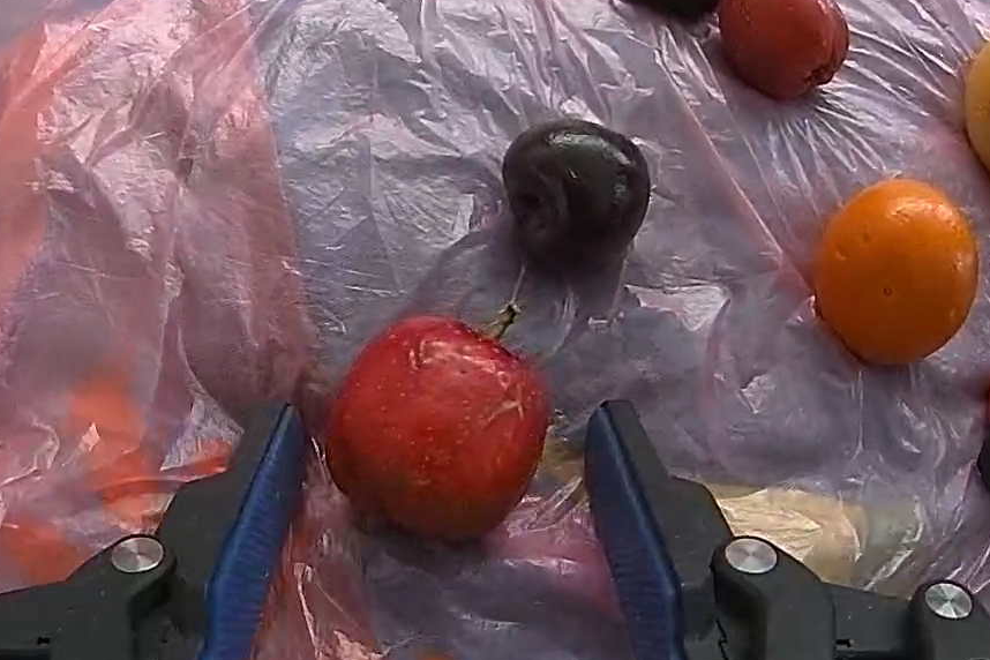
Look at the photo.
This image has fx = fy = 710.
Depth reading at the red fruit @ (437, 428)?

Its depth is about 97 mm.

How far is the red fruit @ (437, 428) located from the pink plastic sheet @ (73, 163)?

My estimate is 89 mm.

width of the red fruit @ (437, 428)?

Roughly 32 mm.

